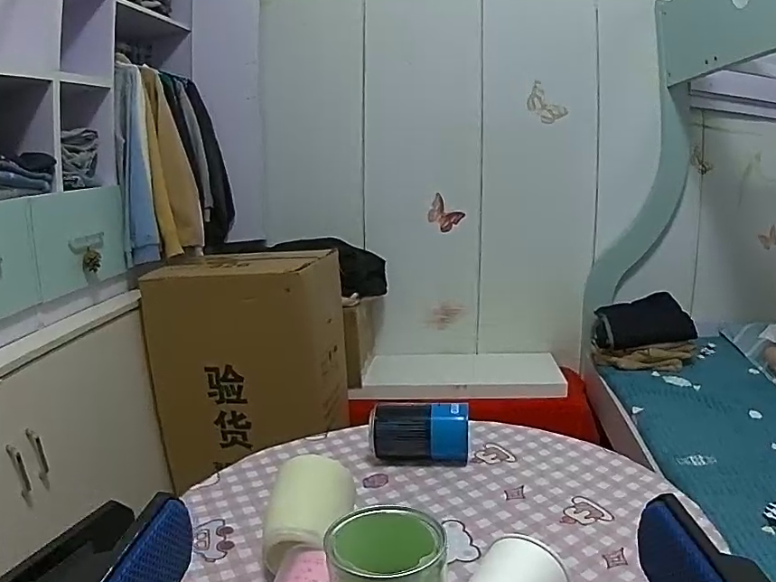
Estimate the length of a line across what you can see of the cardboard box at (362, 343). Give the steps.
Physical size ≈ 24.2 cm
Edges: (362, 298), (362, 377)
Apparent size = 377 - 298 = 79 px
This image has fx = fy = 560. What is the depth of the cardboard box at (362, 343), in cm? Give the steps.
Distance from the camera = focal length × physical size / apparent size = 560 × 24.2 / 79 = 171.5 cm
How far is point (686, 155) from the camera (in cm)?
168.6
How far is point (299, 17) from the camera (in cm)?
167.4
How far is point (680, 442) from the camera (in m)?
1.194
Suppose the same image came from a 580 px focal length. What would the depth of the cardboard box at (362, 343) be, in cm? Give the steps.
Distance from the camera = focal length × physical size / apparent size = 580 × 24.2 / 79 = 177.7 cm
